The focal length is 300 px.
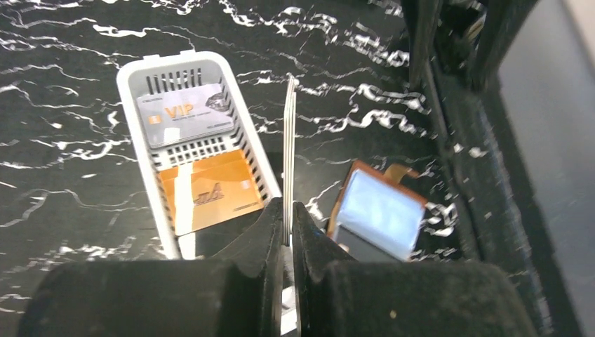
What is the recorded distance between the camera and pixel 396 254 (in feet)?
1.083

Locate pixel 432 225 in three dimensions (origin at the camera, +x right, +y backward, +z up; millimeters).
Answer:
(172, -370, -66)

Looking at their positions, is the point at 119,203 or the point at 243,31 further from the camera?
the point at 243,31

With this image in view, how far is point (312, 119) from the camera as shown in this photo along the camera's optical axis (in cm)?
37.0

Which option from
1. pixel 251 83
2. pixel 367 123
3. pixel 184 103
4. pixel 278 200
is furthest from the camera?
pixel 367 123

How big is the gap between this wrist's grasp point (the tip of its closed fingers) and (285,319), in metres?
0.147

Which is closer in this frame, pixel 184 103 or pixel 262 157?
pixel 262 157

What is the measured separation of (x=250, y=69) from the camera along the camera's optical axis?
1.208 ft

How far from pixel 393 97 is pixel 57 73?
39.6 cm

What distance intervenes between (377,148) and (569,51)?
1.713 ft

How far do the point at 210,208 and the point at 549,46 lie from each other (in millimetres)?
695

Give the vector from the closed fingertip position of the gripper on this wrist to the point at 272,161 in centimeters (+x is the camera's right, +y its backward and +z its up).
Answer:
(-1.9, -18.9, 2.9)

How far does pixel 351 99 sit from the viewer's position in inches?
15.64

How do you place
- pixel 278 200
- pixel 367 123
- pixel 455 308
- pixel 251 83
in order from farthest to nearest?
pixel 367 123
pixel 251 83
pixel 278 200
pixel 455 308

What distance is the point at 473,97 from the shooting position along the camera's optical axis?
1.534 ft

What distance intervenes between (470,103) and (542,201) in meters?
0.175

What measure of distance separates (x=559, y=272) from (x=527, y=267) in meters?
0.054

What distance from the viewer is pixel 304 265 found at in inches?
2.93

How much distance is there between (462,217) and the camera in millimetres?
393

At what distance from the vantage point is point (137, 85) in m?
0.297

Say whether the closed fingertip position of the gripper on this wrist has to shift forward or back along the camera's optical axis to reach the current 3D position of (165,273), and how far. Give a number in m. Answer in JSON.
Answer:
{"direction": "back", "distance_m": 0.116}

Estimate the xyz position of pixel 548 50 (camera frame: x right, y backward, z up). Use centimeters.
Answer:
(48.7, -56.9, 22.9)

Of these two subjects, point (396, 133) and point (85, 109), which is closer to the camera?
point (85, 109)

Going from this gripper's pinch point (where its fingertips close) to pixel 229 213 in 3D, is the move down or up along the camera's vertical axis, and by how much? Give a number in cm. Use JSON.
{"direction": "down", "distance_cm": 2.3}

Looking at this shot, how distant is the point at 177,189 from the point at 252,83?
15.7 cm

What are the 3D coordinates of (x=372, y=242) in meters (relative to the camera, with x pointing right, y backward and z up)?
(0.087, -0.326, -0.076)

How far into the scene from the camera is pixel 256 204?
30.3 centimetres
